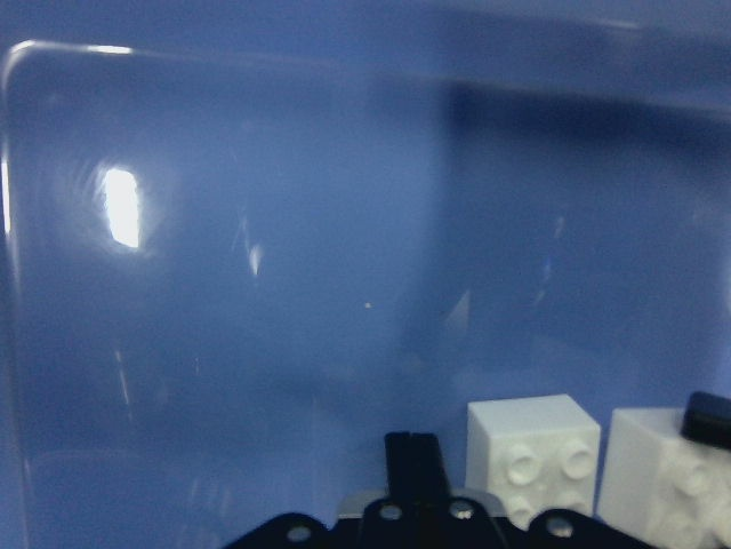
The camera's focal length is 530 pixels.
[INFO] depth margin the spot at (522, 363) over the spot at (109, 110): 3.3 cm.
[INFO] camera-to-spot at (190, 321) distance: 14.4 cm.
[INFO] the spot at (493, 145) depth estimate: 14.4 cm.
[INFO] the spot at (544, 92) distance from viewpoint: 14.2 cm.
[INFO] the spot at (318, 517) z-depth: 16.5 cm.
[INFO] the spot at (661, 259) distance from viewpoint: 16.0 cm.
